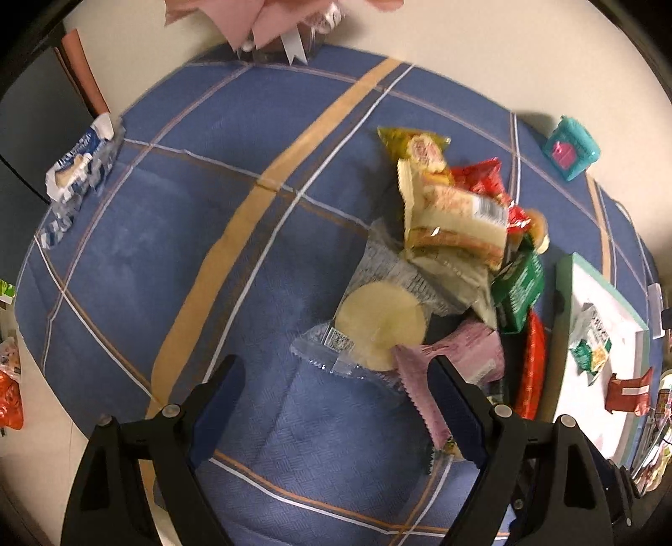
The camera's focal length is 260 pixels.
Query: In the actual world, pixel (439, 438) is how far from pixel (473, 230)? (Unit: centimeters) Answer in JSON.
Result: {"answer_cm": 13.0}
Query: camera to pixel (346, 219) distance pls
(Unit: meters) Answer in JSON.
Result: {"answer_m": 0.207}
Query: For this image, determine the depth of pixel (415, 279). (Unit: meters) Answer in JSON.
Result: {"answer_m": 0.160}
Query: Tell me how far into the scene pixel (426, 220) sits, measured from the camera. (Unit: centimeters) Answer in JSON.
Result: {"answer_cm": 14.8}
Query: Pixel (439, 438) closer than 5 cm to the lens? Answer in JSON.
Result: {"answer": false}
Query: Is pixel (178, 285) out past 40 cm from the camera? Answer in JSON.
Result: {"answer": false}
